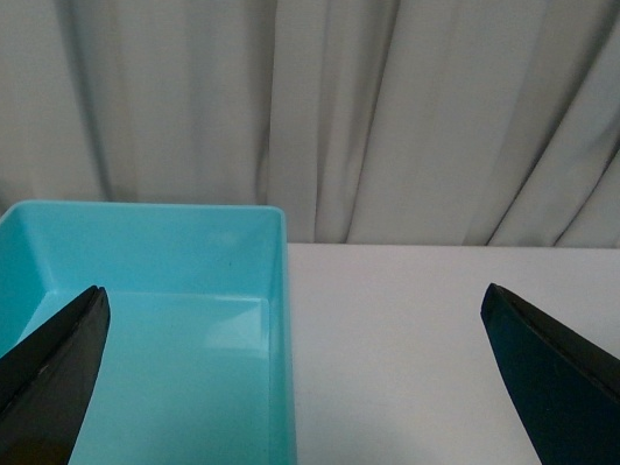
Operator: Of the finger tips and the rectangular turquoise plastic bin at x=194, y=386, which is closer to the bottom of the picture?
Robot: The rectangular turquoise plastic bin at x=194, y=386
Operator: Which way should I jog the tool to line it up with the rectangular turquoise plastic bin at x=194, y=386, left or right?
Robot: Left
